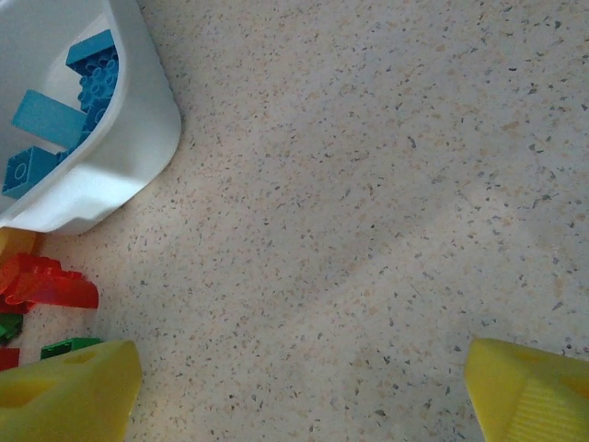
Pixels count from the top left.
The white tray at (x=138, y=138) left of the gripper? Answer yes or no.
yes

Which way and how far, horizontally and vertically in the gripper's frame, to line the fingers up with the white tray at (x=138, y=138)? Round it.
10 centimetres left, then 2 centimetres up.

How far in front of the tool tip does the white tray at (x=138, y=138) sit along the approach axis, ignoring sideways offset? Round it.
16 centimetres forward.

